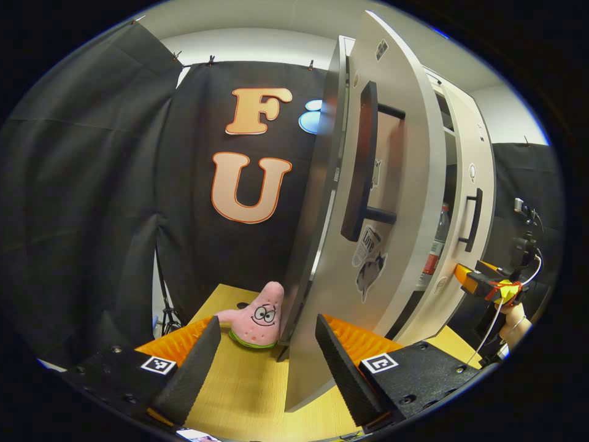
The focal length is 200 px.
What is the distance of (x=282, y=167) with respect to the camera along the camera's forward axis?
2.456ft

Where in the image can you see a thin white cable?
(497, 314)

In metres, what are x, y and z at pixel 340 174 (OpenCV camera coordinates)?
(0.083, -0.091, 0.329)

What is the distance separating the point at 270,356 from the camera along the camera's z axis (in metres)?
0.418

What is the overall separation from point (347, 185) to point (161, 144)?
836 mm

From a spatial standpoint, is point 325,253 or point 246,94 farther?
point 246,94

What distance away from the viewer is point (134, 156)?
1.780 ft

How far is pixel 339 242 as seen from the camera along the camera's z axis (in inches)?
10.48

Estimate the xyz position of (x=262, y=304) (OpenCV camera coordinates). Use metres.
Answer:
(-0.076, 0.240, 0.448)

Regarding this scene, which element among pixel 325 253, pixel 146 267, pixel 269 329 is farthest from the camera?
pixel 146 267

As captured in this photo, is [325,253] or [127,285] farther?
[127,285]

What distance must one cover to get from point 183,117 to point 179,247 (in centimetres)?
71.0

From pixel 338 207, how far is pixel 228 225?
592mm

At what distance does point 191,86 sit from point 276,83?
444mm

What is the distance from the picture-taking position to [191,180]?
2.499ft

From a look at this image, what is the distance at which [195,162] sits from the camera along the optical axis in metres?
0.753

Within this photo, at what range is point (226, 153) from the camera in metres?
0.742

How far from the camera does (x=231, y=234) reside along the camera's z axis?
79.4 cm
